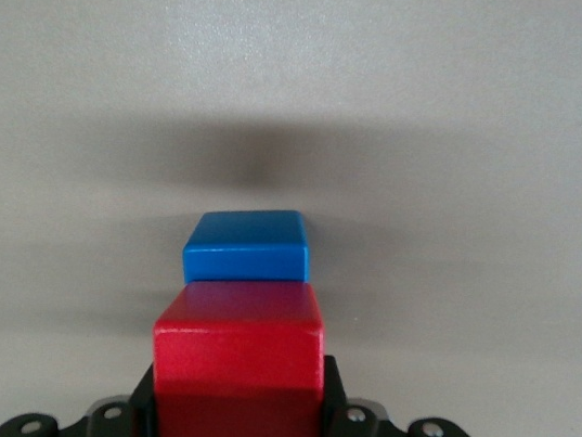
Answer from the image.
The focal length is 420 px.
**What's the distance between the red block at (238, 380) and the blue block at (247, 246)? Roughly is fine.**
approximately 2 inches

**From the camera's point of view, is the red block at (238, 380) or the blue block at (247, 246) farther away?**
the blue block

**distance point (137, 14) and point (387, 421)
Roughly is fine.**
approximately 7 inches

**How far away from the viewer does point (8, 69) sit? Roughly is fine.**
approximately 7 inches

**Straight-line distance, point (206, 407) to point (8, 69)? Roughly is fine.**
approximately 7 inches

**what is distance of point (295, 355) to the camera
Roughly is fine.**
approximately 5 inches

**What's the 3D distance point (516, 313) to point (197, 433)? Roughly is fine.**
approximately 7 inches

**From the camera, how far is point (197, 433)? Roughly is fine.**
approximately 5 inches

